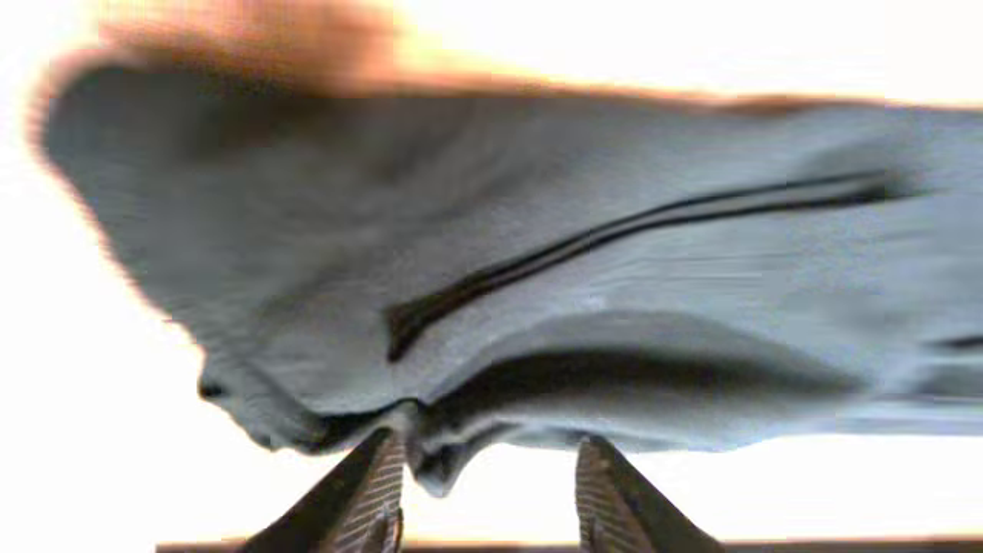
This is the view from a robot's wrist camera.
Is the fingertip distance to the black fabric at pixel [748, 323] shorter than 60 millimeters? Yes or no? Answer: no
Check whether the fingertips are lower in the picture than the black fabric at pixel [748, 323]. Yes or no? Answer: yes
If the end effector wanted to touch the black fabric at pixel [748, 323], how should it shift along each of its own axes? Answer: right 107 millimeters, then down 36 millimeters, then forward 107 millimeters
